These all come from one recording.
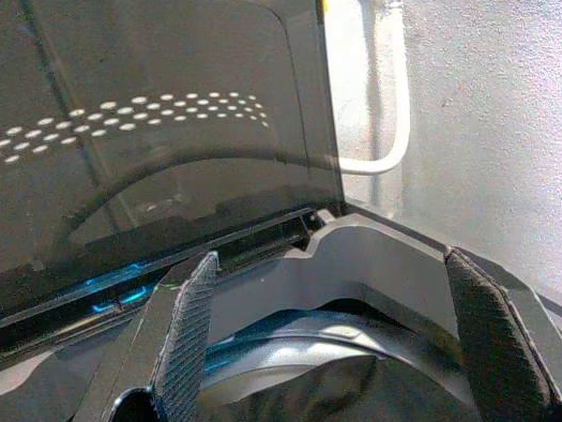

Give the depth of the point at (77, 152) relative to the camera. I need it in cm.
approx. 31.5 cm
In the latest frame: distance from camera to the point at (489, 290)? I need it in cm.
approx. 8.7 cm
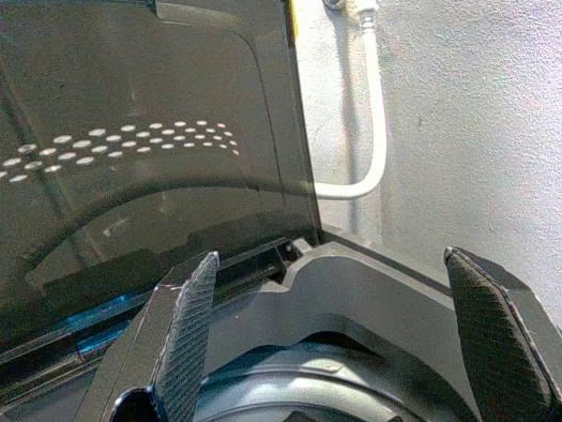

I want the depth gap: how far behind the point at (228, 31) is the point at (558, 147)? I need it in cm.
approx. 21.6 cm
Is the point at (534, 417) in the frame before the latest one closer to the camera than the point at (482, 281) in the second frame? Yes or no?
yes
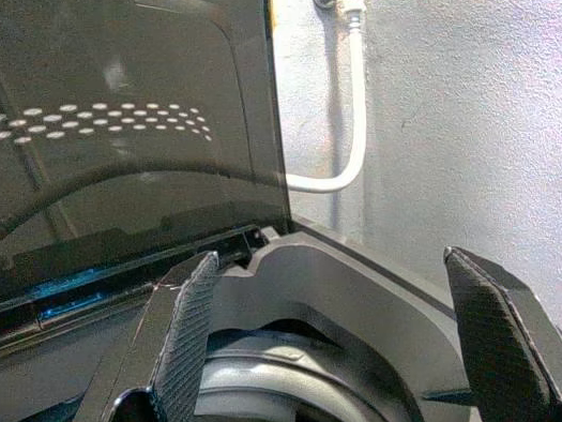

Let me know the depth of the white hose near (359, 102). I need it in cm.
approx. 60.5 cm
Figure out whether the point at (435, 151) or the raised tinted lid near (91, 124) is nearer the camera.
the raised tinted lid near (91, 124)
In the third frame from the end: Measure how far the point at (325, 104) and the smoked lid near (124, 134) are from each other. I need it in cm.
approx. 19.8 cm
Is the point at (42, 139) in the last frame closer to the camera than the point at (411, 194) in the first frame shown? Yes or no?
yes
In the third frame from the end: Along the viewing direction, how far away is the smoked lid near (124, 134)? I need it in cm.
approx. 33.1 cm
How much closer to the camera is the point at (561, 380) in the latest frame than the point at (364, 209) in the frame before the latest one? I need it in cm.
71.2 cm
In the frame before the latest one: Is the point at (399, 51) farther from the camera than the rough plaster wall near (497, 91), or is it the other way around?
the point at (399, 51)
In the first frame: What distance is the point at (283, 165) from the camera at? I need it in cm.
approx. 42.2 cm
